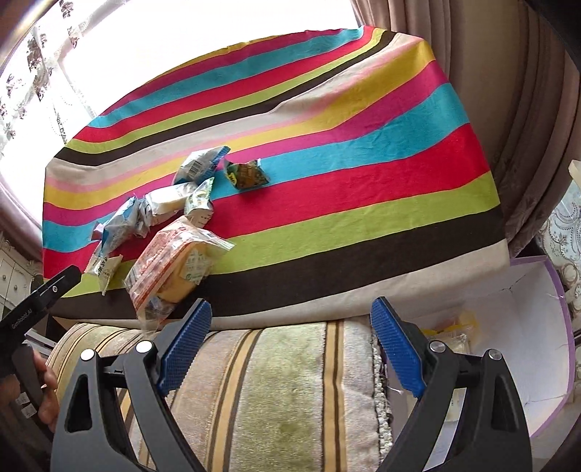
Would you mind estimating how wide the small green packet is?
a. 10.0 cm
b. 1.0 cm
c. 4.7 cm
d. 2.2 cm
c
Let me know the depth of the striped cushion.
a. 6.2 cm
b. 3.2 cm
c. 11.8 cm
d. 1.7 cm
c
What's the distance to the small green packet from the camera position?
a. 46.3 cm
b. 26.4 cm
b
